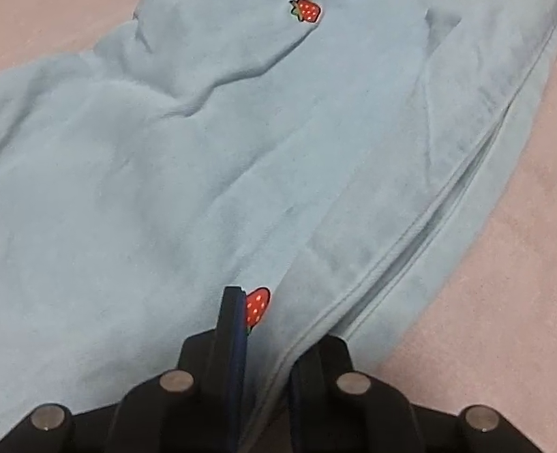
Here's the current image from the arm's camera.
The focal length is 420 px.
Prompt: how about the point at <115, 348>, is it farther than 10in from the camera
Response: no

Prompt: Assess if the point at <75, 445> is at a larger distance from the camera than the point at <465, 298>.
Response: no

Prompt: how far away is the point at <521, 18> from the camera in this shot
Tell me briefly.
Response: The point at <521, 18> sits 6.9in from the camera.

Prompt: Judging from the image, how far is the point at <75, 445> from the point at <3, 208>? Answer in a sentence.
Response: In the real scene, the point at <75, 445> and the point at <3, 208> are separated by 4.6in, point to point.

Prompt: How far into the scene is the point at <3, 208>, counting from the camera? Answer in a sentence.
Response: The camera sees the point at <3, 208> at a depth of 5.6in.

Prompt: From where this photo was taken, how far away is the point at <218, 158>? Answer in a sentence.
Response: From where the picture was taken, the point at <218, 158> is about 5.9in away.

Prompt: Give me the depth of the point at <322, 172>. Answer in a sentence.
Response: In this image, the depth of the point at <322, 172> is roughly 5.7in.

